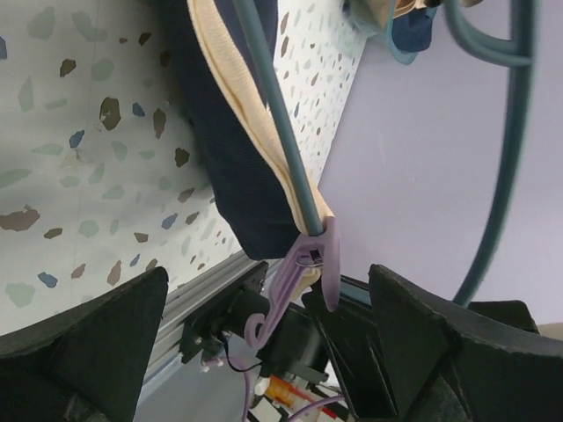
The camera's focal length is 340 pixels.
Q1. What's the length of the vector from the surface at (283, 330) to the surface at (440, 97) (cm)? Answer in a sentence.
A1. The real-world distance between the surface at (283, 330) and the surface at (440, 97) is approximately 47 centimetres.

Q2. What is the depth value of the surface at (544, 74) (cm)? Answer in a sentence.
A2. The surface at (544, 74) lies at roughly 53 centimetres from the camera.

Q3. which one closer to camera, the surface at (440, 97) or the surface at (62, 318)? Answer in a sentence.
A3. Weighing the surface at (440, 97) against the surface at (62, 318) for camera distance, the nearer is the surface at (62, 318).

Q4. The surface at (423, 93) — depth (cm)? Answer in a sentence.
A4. The surface at (423, 93) sits 60 centimetres from the camera.

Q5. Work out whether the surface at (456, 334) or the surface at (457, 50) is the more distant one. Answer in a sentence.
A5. Comparing the surface at (457, 50) and the surface at (456, 334), the more distant object is the surface at (457, 50).

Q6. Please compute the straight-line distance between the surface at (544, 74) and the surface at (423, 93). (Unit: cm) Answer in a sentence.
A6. The surface at (423, 93) lies at a distance from the surface at (544, 74) of about 18 centimetres.

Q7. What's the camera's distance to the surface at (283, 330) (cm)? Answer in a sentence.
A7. In this image, the depth of the surface at (283, 330) is roughly 42 centimetres.

